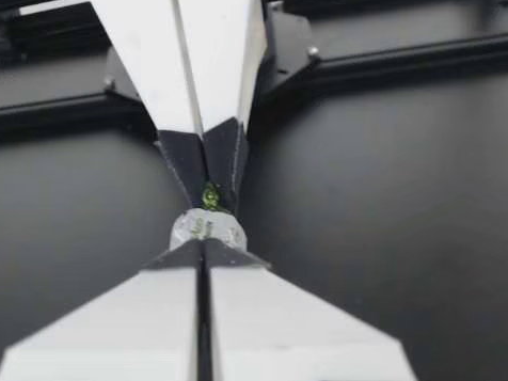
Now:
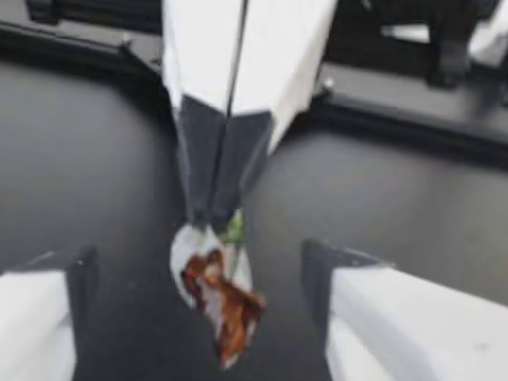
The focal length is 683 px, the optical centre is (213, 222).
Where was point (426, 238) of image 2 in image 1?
[460, 167]
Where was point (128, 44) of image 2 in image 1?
[112, 86]
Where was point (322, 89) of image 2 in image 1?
[309, 58]
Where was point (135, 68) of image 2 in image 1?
[126, 107]
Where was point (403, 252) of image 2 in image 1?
[441, 189]
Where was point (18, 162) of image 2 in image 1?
[41, 236]
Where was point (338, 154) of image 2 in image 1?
[347, 115]
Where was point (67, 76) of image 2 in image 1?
[65, 137]
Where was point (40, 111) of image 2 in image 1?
[48, 180]
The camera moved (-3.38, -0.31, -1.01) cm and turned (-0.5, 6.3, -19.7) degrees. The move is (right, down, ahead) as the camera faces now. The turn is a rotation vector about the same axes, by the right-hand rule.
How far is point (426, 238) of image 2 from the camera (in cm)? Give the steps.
Same point in image 1: (460, 167)
Lens distortion: small
With the camera's turn undone = (460, 167) rotated by (0.5, -6.3, 19.7) degrees = (384, 234)
Disparity in x = 384 - 426 = -42 px
Pixels from centre = 384 - 213 = 171 px
Depth = (focal length · move right - pixels from centre · move ahead) / disparity = (683 · (-3.38) - 171 · (-1.01)) / (-42) = (-2308.54 - (-172.71)) / (-42) = -2135.83 / (-42) = 50.9 cm
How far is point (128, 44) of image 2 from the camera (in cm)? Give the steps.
Same point in image 1: (112, 86)
Lens distortion: small
With the camera's turn undone = (112, 86) rotated by (0.5, -6.3, 19.7) degrees = (89, 38)
Disparity in x = 89 - 128 = -39 px
Pixels from centre = 89 - 213 = -124 px
Depth = (focal length · move right - pixels from centre · move ahead) / disparity = (683 · (-3.38) - (-124) · (-1.01)) / (-39) = (-2308.54 - 125.24) / (-39) = -2433.78 / (-39) = 62.4 cm
